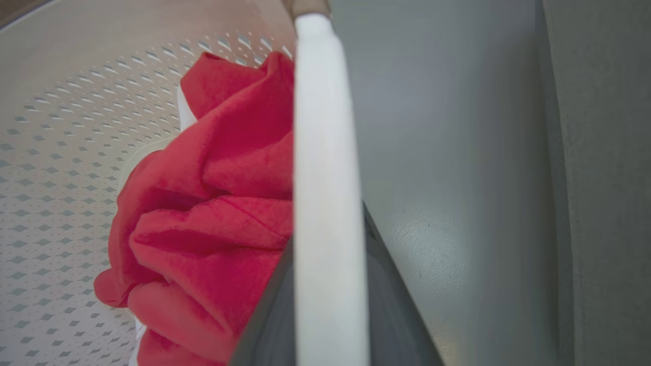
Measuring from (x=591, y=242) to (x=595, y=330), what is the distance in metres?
0.06

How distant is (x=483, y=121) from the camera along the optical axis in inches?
12.00

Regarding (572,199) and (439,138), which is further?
(439,138)

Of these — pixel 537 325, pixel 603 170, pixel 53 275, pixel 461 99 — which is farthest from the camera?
pixel 461 99

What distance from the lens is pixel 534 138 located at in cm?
28.5

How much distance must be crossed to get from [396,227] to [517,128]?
18.6cm

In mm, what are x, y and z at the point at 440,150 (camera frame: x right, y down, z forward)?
(142, -38, 309)

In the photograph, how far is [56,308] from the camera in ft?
0.63

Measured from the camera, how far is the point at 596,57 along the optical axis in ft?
0.52

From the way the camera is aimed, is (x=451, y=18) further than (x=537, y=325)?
Yes

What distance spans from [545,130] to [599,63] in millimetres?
147

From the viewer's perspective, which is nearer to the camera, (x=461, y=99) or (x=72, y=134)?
(x=72, y=134)

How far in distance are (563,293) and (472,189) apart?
0.420 feet

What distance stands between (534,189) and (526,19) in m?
0.23

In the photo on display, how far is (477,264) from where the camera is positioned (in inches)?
10.73

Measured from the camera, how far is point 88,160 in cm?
22.0

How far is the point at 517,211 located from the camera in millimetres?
272

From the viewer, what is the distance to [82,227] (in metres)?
0.22

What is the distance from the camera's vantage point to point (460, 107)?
31.5cm

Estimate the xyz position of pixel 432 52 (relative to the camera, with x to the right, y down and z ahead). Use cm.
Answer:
(14.5, -17.7, 33.8)

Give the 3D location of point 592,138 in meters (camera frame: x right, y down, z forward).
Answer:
(0.183, -0.030, 0.164)

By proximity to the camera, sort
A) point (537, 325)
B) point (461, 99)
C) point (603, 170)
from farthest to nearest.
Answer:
1. point (461, 99)
2. point (537, 325)
3. point (603, 170)

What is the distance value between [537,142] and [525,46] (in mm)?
132
